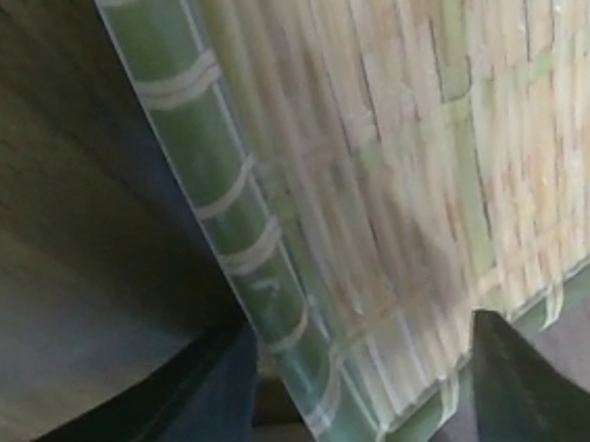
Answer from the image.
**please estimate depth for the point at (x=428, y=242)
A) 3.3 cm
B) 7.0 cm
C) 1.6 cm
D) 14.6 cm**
D

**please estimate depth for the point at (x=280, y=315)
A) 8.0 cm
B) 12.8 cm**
B

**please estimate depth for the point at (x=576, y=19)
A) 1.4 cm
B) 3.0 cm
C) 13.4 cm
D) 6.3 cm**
C

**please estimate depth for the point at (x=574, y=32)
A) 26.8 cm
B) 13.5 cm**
B

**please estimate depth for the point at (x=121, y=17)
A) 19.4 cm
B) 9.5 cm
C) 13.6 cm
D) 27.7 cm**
B

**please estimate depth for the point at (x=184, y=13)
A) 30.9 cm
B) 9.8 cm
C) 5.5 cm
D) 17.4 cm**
B

